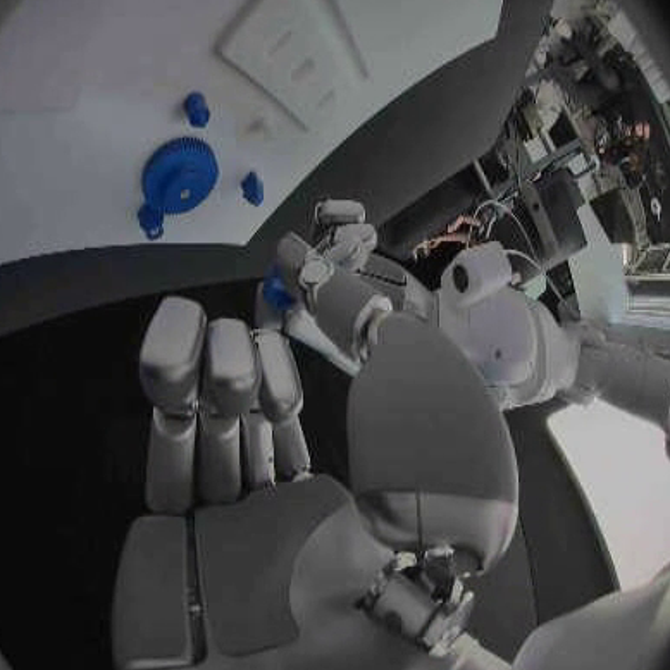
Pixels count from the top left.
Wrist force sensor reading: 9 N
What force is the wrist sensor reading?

The wrist force sensor reads 9 N.

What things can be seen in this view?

There are grey robot hands, a white surface with a round ridged blue part and smaller blue pieces, and a cluttered background.

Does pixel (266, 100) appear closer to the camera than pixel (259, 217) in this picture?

Yes.

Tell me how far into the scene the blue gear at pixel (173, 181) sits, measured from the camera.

~12.5 cm.

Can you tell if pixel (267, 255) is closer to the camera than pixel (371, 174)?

No.

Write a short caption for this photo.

Robot hands beside a white table with blue parts

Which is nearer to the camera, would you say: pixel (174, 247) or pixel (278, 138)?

Pixel (278, 138).

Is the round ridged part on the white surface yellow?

No, the round ridged part is blue.

